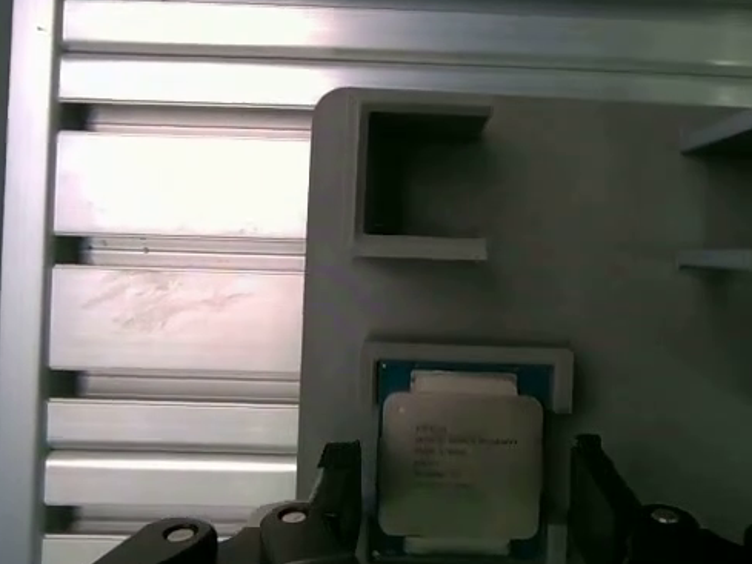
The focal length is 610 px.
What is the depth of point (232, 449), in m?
0.181
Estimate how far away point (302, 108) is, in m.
0.183
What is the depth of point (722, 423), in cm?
17.8
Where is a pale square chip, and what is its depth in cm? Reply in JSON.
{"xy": [460, 454], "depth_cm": 16.0}
